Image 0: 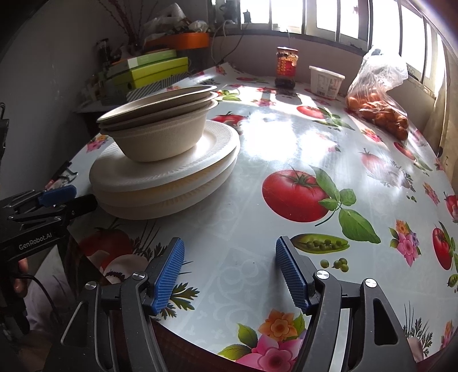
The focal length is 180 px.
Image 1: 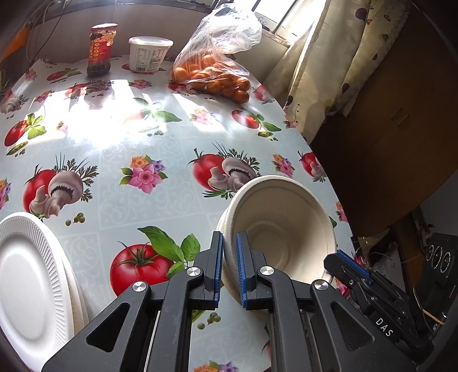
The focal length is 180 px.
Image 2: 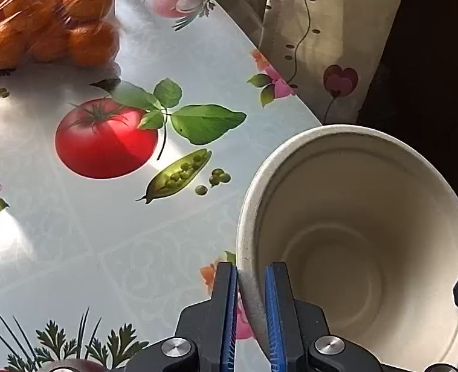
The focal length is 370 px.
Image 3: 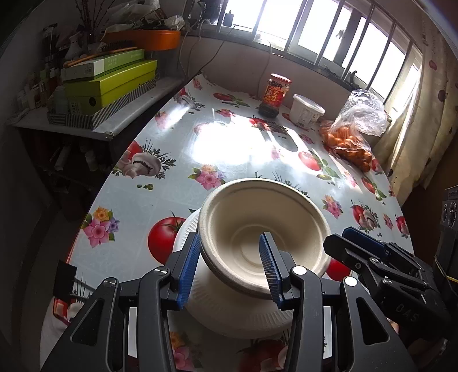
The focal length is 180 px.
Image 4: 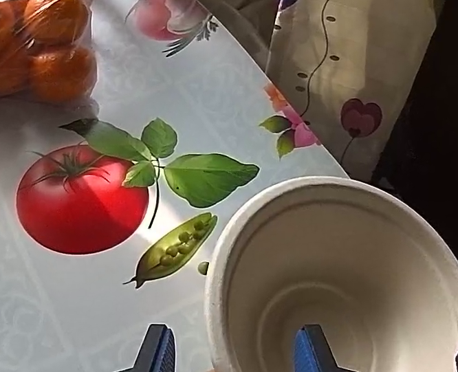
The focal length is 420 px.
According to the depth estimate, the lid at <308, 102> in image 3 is 0.49 m from the camera.
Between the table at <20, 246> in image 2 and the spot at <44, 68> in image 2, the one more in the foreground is the table at <20, 246> in image 2.
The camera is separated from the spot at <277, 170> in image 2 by 0.15 m.
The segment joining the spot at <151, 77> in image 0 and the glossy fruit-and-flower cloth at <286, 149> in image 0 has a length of 0.54 m.
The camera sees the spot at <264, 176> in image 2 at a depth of 0.14 m.
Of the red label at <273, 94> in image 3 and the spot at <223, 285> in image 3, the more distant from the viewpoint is the red label at <273, 94> in image 3.
